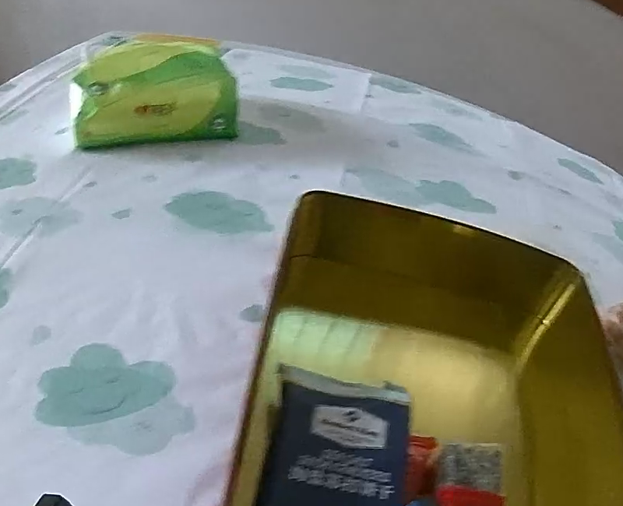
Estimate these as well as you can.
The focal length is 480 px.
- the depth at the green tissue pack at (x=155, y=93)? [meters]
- About 0.352 m
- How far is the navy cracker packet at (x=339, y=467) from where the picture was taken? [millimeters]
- About 162 mm
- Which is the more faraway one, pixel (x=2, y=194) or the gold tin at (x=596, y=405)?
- Pixel (x=2, y=194)
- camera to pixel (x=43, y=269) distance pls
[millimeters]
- About 252 mm
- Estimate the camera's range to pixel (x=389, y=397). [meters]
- About 0.191 m
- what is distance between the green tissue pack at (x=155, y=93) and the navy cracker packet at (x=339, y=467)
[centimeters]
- About 31.0 cm
